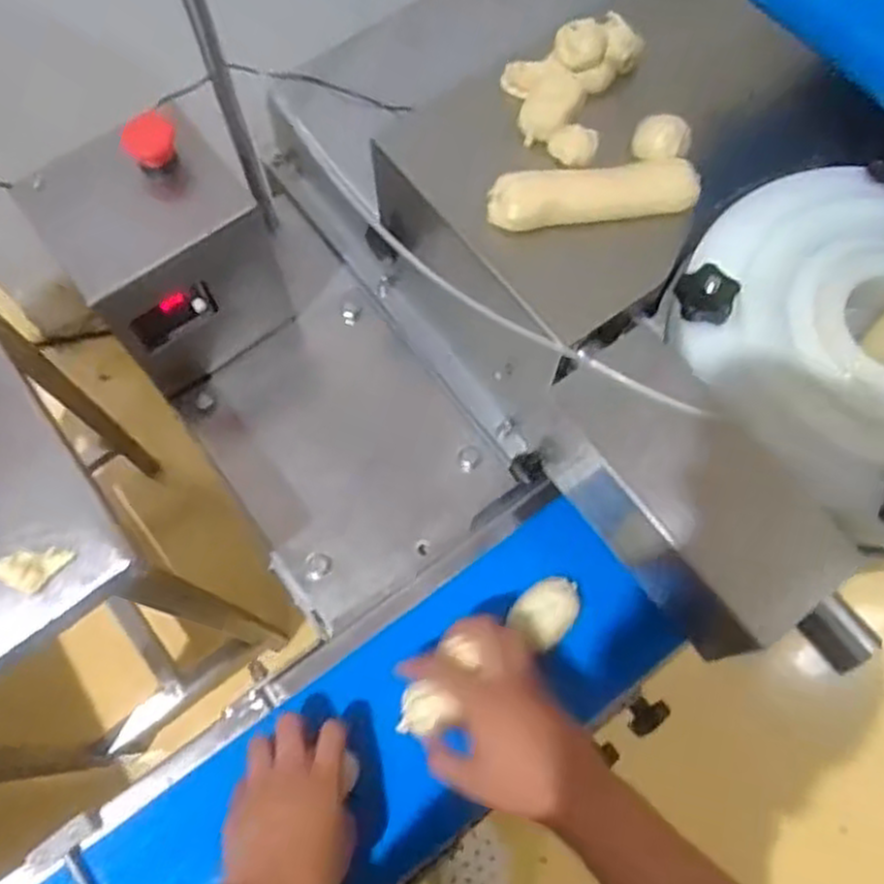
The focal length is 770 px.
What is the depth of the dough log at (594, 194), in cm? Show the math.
Edge pixels: (487, 205), (700, 180)
Actual size ≈ 14.8 cm
Apparent size = √((700 - 487)² + (205 - 180)²) = 214 px
Distance from the camera = focal length × actual size / apparent size = 770 × 14.8 / 214 = 53.3 cm
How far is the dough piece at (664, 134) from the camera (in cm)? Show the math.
Edge pixels: (632, 137), (691, 137)
Actual size ≈ 4.3 cm
Apparent size = 691 - 632 = 59 px
Distance from the camera = focal length × actual size / apparent size = 770 × 4.3 / 59 = 56.1 cm
